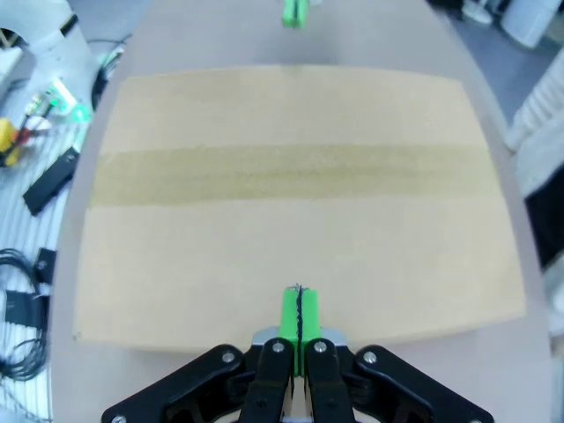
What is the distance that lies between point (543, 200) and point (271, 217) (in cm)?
46.3

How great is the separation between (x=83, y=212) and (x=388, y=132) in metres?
0.34

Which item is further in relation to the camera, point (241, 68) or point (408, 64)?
point (408, 64)

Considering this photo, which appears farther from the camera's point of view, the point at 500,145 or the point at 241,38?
the point at 241,38

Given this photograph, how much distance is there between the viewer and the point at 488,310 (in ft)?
0.63

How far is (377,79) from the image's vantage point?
0.903ft

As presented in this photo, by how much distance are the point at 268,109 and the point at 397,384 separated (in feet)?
0.75

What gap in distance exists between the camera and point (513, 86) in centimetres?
179.9

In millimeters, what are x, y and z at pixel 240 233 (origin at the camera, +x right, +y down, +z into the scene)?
(-28, 10, 211)

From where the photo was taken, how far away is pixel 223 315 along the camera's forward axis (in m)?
0.19

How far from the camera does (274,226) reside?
21.4 centimetres

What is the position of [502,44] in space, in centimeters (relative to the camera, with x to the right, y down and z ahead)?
(197.1, -155.4, 205.5)

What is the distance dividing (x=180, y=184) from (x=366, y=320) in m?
0.16

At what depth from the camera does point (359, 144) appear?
243 millimetres

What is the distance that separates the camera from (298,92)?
0.867 ft

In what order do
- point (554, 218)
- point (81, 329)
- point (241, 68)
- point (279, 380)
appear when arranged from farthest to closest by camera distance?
point (554, 218) > point (241, 68) > point (81, 329) > point (279, 380)

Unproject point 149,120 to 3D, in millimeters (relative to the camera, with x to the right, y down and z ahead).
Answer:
(-115, -85, 252)

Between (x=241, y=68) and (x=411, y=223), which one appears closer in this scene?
(x=411, y=223)

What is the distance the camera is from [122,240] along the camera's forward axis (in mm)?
208

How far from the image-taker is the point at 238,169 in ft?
0.76

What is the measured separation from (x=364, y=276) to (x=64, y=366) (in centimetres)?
32.0

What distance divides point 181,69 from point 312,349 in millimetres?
443

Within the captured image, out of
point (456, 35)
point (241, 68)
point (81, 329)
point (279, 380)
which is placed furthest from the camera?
point (456, 35)
